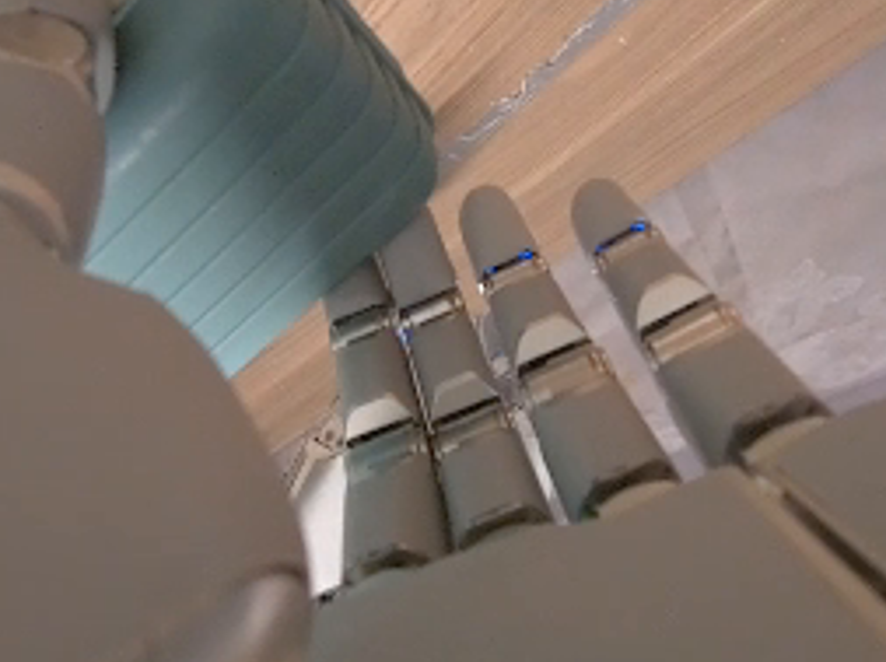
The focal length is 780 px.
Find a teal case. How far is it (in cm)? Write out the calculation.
Pixel: (267, 127)
Opposite edges: (116, 15), (340, 275)
Apparent size = sqrt((340 - 116)^2 + (275 - 15)^2) = 343 px
Physical size ≈ 5.6 cm
Distance = focal length * physical size / apparent size = 780 * 5.6 / 343 = 12.7 cm
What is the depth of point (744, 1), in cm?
38.7
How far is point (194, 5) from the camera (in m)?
0.109
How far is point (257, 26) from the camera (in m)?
0.110
